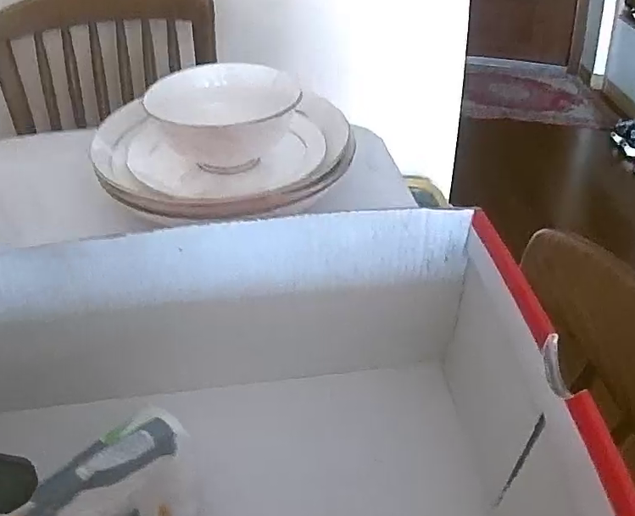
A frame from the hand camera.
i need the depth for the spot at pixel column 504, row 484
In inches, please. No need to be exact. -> I'd say 11 inches.
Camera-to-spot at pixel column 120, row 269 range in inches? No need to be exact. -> 11 inches, roughly.
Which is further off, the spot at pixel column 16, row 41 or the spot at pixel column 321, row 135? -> The spot at pixel column 16, row 41 is further.
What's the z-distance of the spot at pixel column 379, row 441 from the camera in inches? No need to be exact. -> Depth: 13 inches.
